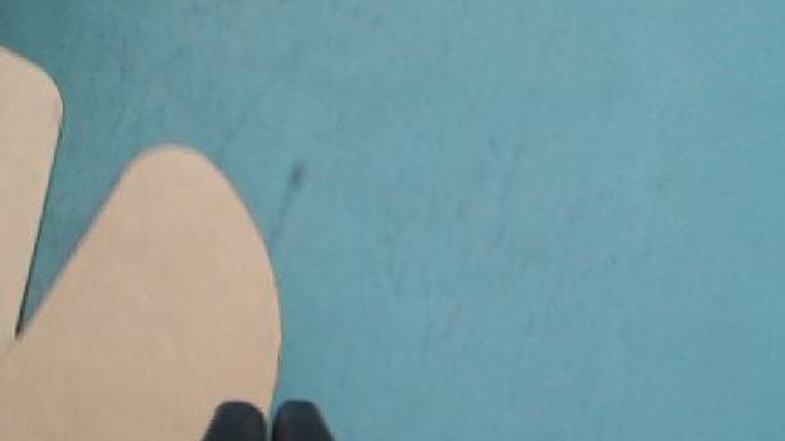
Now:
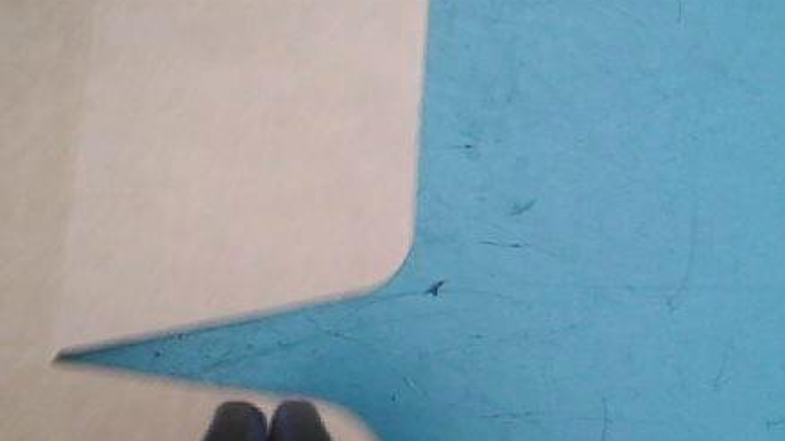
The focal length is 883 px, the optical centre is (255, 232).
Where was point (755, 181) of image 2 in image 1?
out of view
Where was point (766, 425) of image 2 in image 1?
out of view
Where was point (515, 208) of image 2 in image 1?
out of view
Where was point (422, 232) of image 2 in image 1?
out of view
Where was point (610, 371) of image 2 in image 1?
out of view
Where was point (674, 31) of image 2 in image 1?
out of view
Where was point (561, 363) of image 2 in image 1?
out of view
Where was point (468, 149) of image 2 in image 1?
out of view
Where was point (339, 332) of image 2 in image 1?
out of view
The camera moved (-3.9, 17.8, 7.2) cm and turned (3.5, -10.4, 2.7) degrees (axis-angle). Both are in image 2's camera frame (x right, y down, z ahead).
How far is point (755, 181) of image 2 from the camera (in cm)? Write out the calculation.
Match in image 1: out of view, so can't triangulate
Depth by eye ≈ 24.3 cm
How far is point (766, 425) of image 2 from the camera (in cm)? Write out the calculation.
Match in image 1: out of view, so can't triangulate
Depth by eye ≈ 23.2 cm
